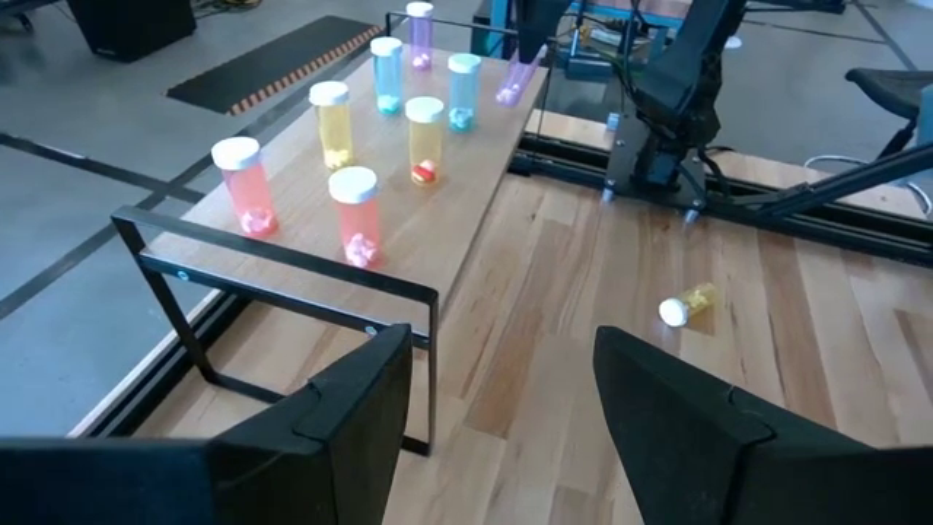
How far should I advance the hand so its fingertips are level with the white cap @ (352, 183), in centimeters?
16.4 cm
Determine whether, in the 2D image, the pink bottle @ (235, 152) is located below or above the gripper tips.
above
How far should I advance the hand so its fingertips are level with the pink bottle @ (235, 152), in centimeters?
18.6 cm
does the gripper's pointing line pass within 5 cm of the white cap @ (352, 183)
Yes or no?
no
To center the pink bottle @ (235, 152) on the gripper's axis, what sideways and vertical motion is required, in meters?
0.149 m left, 0.024 m up
